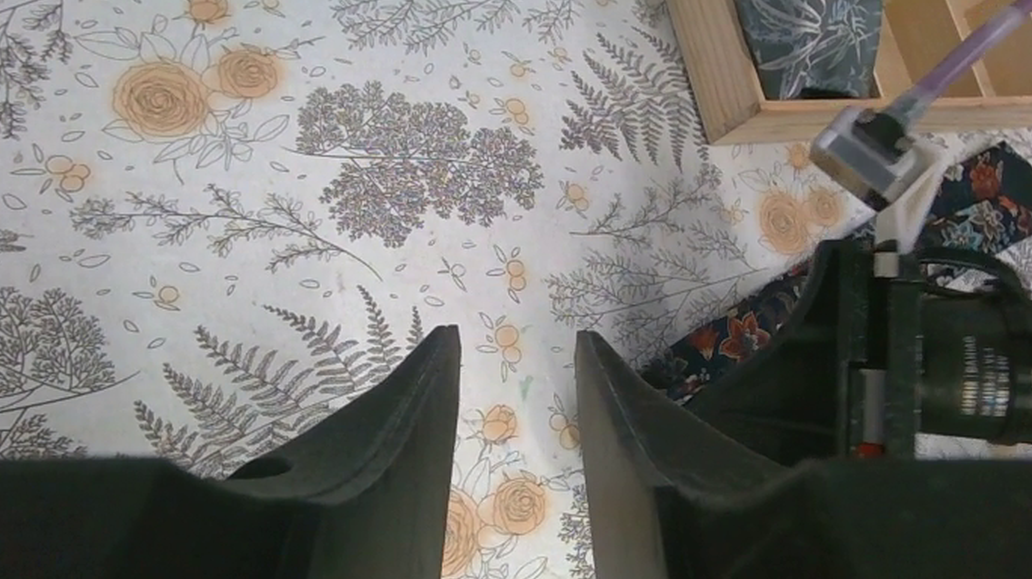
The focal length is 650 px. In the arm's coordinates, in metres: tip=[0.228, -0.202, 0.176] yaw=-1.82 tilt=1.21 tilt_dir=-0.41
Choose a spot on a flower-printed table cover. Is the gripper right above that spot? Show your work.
Flower-printed table cover: pixel (275, 143)
Going straight down, the gripper lands at: (383, 403)
Error right in the picture ~ -0.061 m
Error up in the picture ~ 0.122 m
Picture right, in the arm's axes = (cos(yaw), sin(yaw)) = (cos(-1.82), sin(-1.82)) = (-0.247, -0.969)
Picture up, in the arm's axes = (-sin(yaw), cos(yaw)) = (0.969, -0.247)
Move = error right * picture right + error up * picture up = -0.061 * (-0.247, -0.969) + 0.122 * (0.969, -0.247) = (0.133, 0.029) m
New position = tip + move = (0.228, -0.202) + (0.133, 0.029) = (0.361, -0.173) m
Length of the move = sqrt(0.133**2 + 0.029**2) = 0.136 m
Lined up (within 0.02 m)? 0.136 >= 0.02, so no
